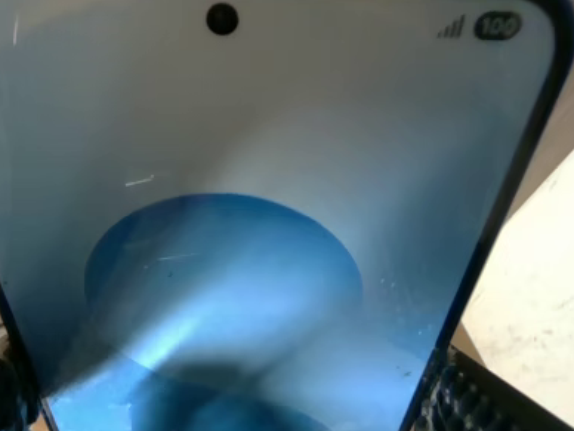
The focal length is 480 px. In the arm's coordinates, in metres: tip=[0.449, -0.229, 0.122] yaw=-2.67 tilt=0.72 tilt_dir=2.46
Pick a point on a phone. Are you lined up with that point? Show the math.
Phone: at (234, 131)
Spot straight below the gripper: (225, 369)
Offset right in the image ≈ 0.009 m
Offset up in the image ≈ 0.048 m
Image right, in the arm's axes = (cos(yaw), sin(yaw)) = (cos(-2.67), sin(-2.67)) = (-0.891, -0.454)
Image up, in the arm's axes = (-sin(yaw), cos(yaw)) = (0.454, -0.891)
Move = offset right * image right + offset up * image up = 0.009 * (-0.891, -0.454) + 0.048 * (0.454, -0.891) = (0.014, -0.047) m
Target = tip + move = (0.449, -0.229) + (0.014, -0.047) = (0.463, -0.276) m
Length of the move = sqrt(0.014^2 + (-0.047)^2) = 0.049 m
Lined up (within 0.02 m)? 0.049 >= 0.02, so no
